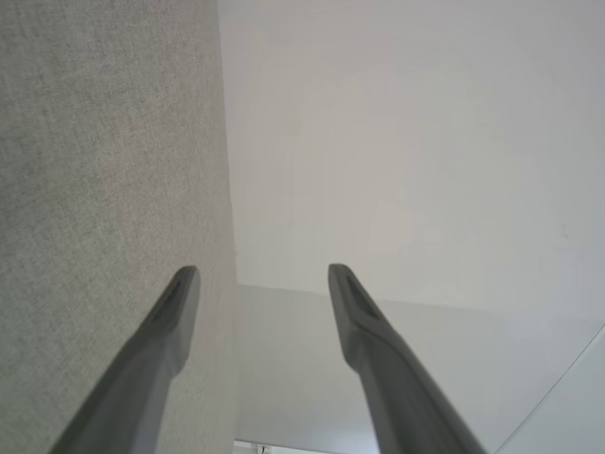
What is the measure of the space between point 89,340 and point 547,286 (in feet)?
2.84

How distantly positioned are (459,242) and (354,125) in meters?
0.33

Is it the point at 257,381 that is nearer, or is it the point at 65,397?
the point at 65,397

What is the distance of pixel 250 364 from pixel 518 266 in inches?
33.90

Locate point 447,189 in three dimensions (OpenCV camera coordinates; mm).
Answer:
(269, -69, 637)

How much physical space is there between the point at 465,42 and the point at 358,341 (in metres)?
0.57

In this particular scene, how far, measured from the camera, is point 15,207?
0.10 m

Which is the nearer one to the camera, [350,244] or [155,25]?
[155,25]

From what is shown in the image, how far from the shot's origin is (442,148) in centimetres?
59.4

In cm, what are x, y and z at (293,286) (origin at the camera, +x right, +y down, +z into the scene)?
(-2.5, 14.8, 82.6)

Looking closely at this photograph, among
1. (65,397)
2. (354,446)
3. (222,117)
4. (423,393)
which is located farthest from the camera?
(354,446)

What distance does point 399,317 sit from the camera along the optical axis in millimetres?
938

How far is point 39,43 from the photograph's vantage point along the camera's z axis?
106 mm

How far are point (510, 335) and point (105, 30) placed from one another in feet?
3.51

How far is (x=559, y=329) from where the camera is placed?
889mm

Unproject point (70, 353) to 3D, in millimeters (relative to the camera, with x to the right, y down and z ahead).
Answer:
(-106, 58, 139)

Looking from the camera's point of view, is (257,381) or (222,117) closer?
(222,117)

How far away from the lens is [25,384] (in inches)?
4.59

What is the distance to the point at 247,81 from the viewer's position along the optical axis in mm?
564

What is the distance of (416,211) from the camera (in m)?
0.67

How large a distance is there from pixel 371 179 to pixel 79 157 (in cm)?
56.4

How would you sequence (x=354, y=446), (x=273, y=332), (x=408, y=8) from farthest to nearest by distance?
1. (x=354, y=446)
2. (x=273, y=332)
3. (x=408, y=8)

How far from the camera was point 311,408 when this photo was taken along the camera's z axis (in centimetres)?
125.9
